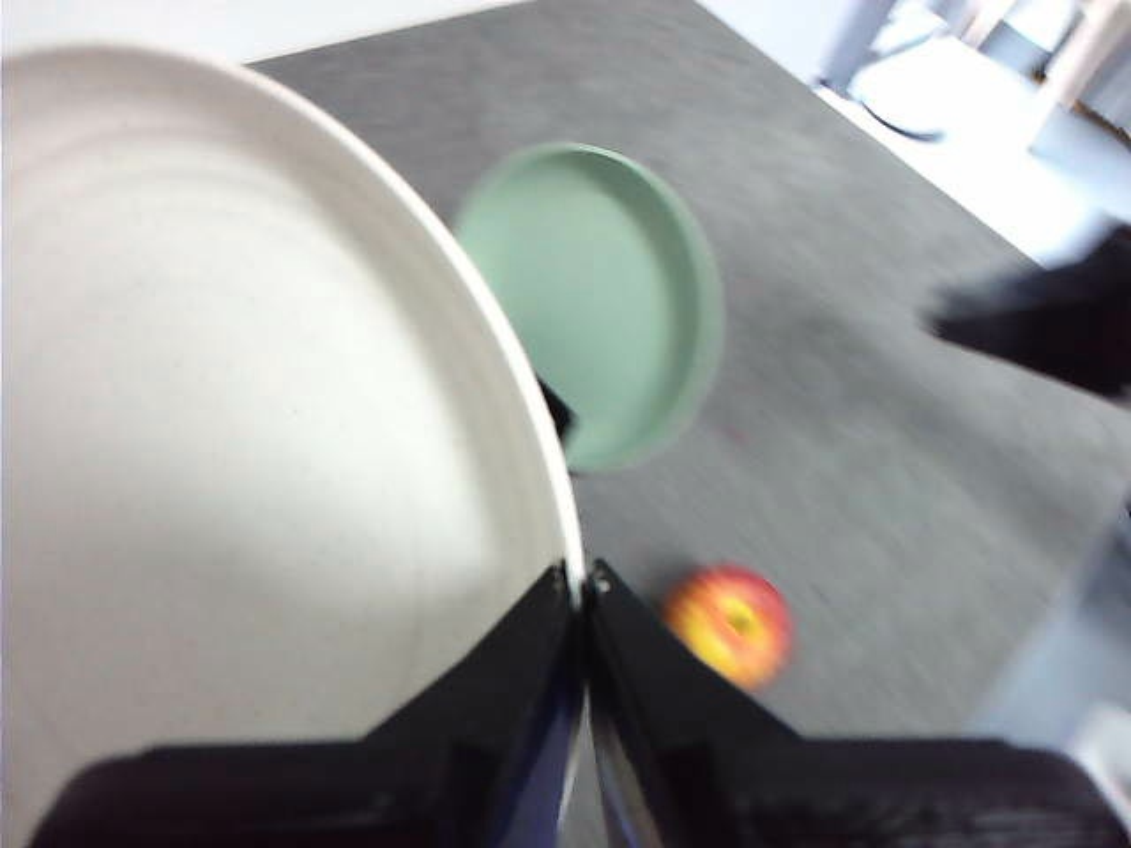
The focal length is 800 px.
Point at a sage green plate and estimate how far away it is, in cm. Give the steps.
Position in the image: (594, 260)
Opposite edges: (536, 147), (677, 433)
Apparent size = √((677 − 536)² + (433 − 147)²) = 319 px
Physical size ≈ 19.3 cm
Depth = focal length × physical size ÷ apparent size = 800 × 19.3 ÷ 319 = 48.4 cm
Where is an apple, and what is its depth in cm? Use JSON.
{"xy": [728, 613], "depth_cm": 47.4}
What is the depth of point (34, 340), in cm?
16.8
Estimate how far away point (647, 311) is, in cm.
48.7
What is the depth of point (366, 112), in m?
0.73
